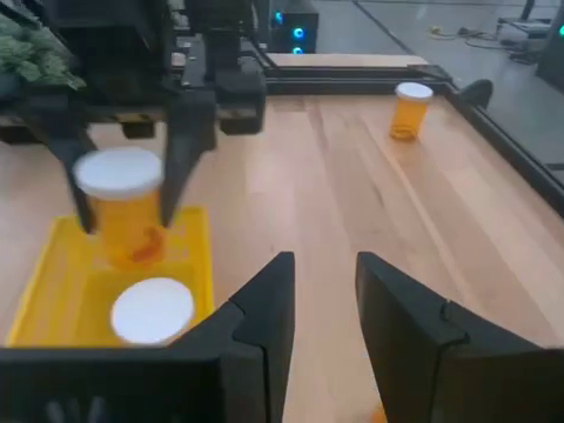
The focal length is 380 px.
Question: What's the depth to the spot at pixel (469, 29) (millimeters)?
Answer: 4077 mm

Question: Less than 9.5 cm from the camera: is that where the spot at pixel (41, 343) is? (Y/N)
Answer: N

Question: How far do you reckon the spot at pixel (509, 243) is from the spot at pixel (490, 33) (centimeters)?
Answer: 452.4 cm

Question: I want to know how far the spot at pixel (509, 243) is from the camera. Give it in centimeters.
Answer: 36.2 cm

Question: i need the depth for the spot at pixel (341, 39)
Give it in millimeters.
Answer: 3314 mm

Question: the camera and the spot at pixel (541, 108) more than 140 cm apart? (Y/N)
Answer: Y

